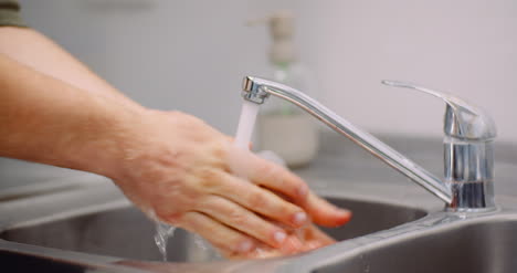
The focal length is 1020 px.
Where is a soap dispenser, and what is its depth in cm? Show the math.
Pixel: (281, 113)
Edges: (280, 11), (293, 167)
Size in the image = sqrt((293 - 280)**2 + (167 - 11)**2) = 157 px
Actual size ~ 17.9 cm
Distance = focal length * actual size / size in the image = 1020 * 17.9 / 157 = 116.3 cm
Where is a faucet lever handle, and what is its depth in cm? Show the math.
Pixel: (459, 115)
Edges: (382, 81), (494, 136)
Size in the image = sqrt((494 - 382)**2 + (136 - 81)**2) = 125 px
Actual size ~ 10.4 cm
Distance = focal length * actual size / size in the image = 1020 * 10.4 / 125 = 84.9 cm
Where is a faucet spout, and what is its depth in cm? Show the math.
Pixel: (348, 129)
Edges: (246, 76), (452, 198)
Size in the image = sqrt((452 - 246)**2 + (198 - 76)**2) = 239 px
Actual size ~ 19.3 cm
Distance = focal length * actual size / size in the image = 1020 * 19.3 / 239 = 82.4 cm
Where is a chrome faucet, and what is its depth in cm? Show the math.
Pixel: (456, 143)
Edges: (244, 83), (492, 171)
Size in the image = sqrt((492 - 244)**2 + (171 - 83)**2) = 263 px
Actual size ~ 22.0 cm
Distance = focal length * actual size / size in the image = 1020 * 22.0 / 263 = 85.3 cm
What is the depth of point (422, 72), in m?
1.147
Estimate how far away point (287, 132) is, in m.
1.159
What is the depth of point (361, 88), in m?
1.210
